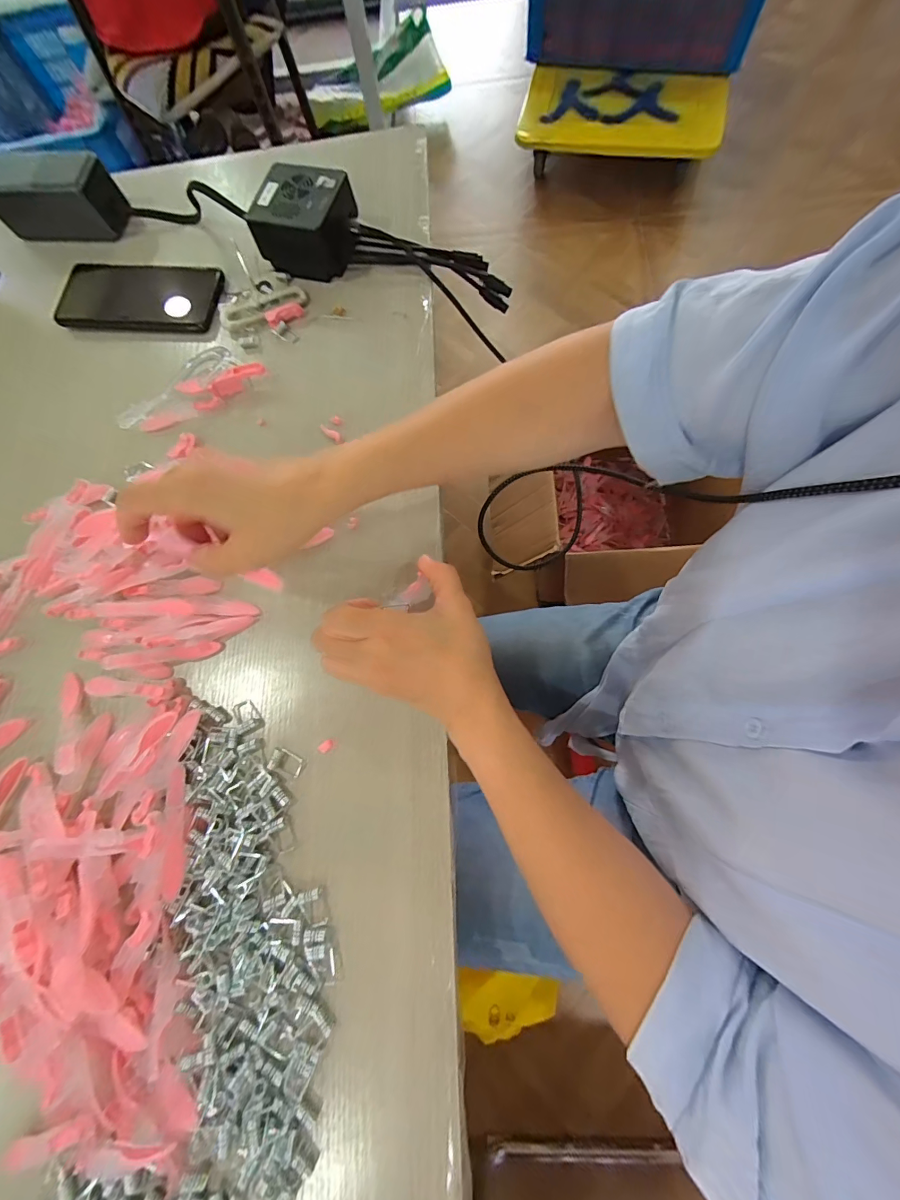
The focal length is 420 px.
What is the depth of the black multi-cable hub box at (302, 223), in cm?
39.9
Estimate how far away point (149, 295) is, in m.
0.42
